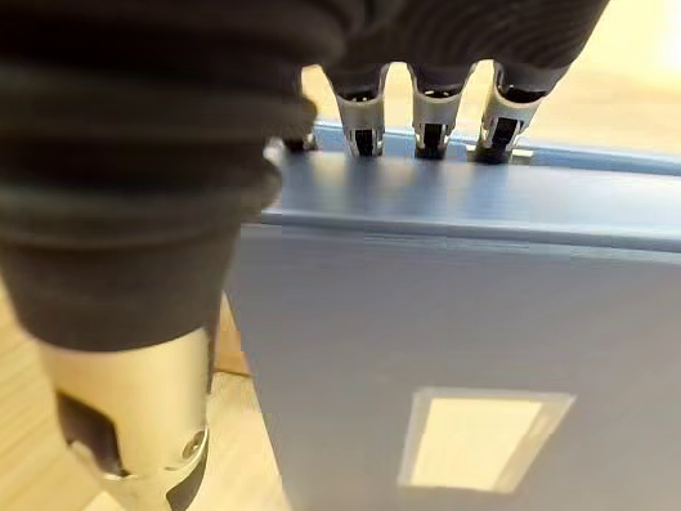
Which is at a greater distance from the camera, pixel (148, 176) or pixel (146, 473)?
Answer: pixel (146, 473)
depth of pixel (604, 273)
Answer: 10.7 centimetres
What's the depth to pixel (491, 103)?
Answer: 12.2 centimetres
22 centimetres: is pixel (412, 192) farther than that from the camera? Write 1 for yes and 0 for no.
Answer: 0
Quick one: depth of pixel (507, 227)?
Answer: 10.5 centimetres
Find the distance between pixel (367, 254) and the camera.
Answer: 11.0 centimetres
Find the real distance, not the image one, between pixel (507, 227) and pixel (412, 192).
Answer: 2.8 centimetres
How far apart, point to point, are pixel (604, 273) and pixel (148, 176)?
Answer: 11.1 centimetres
